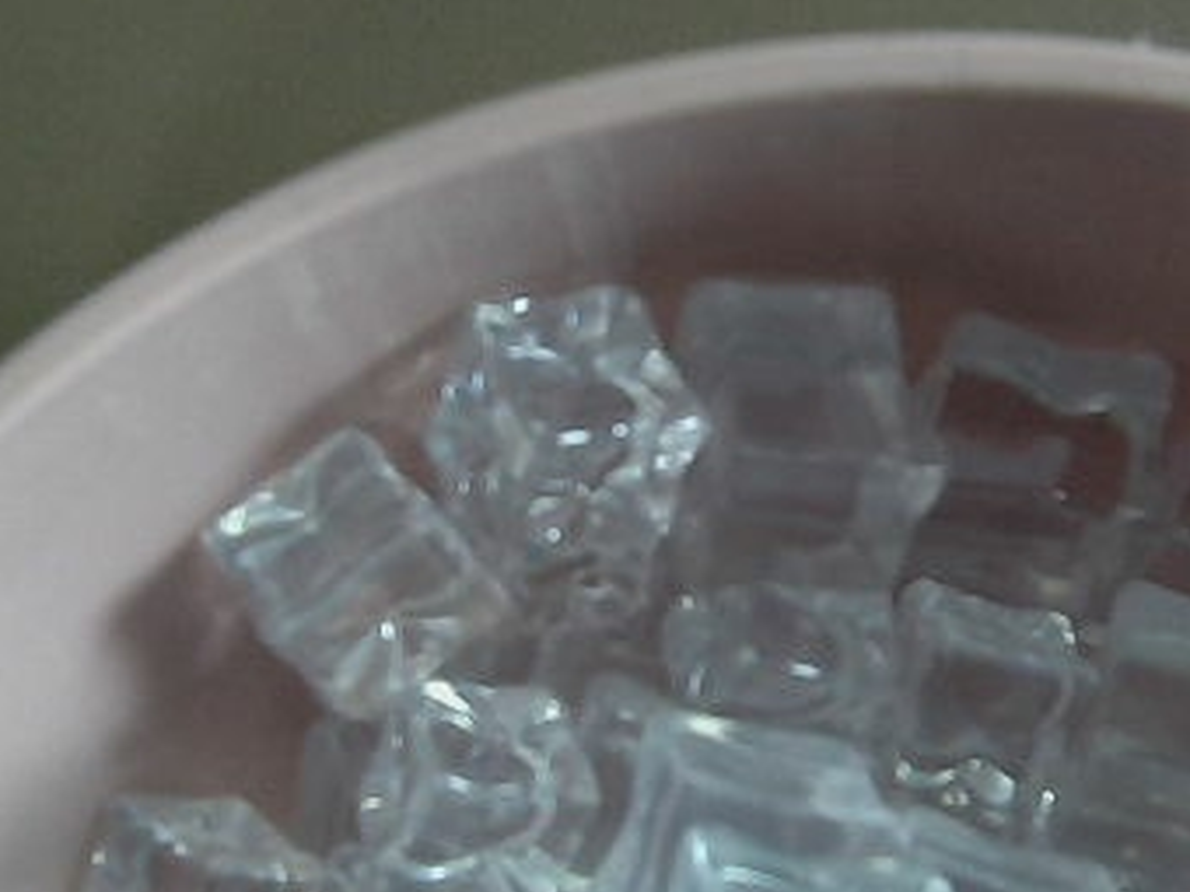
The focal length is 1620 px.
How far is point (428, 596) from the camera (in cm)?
15.3
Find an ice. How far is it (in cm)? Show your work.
Location: (369, 589)
Opposite edges: (281, 474), (426, 672)
Size in pixels = sqrt((426 - 281)**2 + (672 - 474)**2) = 245 px
Actual size ~ 2.3 cm
Depth = focal length * actual size / size in pixels = 1620 * 2.3 / 245 = 15.2 cm
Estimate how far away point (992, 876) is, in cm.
15.6
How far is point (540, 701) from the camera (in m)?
0.156
